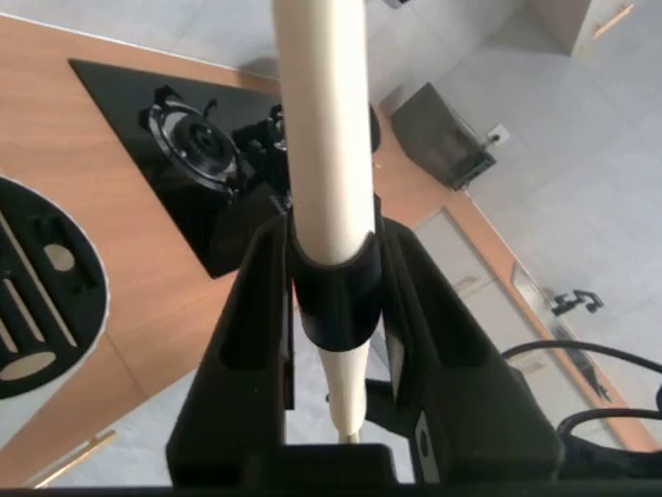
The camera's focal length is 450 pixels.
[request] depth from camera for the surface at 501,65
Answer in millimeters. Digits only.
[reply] 1824
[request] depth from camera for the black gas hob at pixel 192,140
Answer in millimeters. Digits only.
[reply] 773
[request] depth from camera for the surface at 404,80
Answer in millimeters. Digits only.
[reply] 1766
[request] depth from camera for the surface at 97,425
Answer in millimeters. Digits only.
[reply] 417
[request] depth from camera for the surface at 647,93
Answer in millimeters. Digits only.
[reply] 1639
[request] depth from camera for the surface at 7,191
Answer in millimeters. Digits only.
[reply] 250
